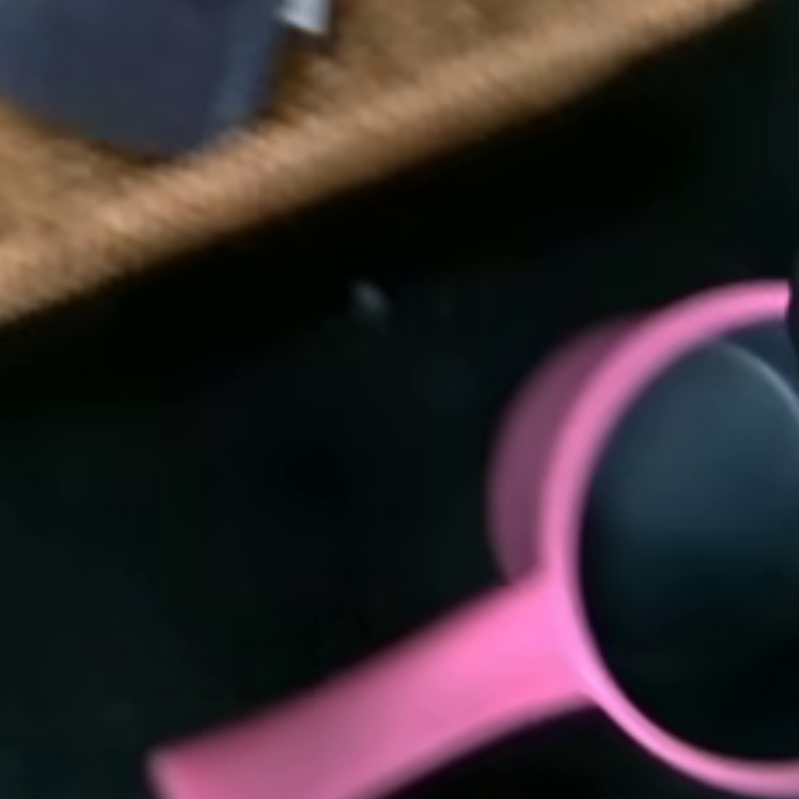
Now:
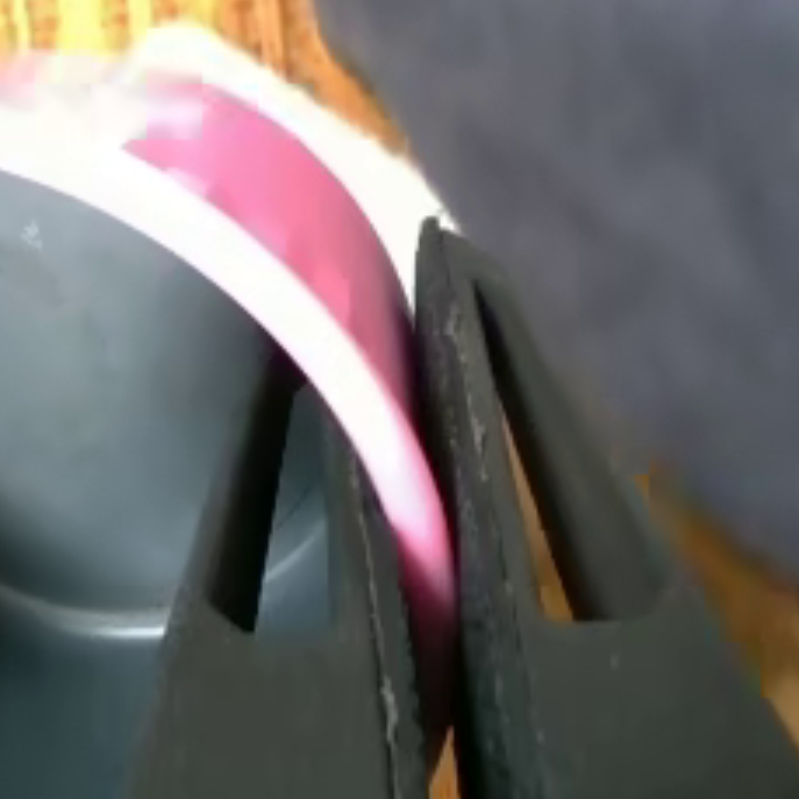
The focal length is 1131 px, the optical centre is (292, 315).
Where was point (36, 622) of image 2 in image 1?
out of view
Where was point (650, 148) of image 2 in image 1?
out of view
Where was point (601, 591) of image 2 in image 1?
on the gripper
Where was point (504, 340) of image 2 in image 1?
on the gripper
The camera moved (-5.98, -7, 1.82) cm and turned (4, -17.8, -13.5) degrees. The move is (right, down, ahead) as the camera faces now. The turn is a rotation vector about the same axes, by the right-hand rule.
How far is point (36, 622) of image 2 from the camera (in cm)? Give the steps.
Same point in image 1: out of view, so can't triangulate
Depth by eye: about 12.1 cm
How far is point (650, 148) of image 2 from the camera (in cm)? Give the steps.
Same point in image 1: out of view, so can't triangulate
Depth by eye: about 17.4 cm
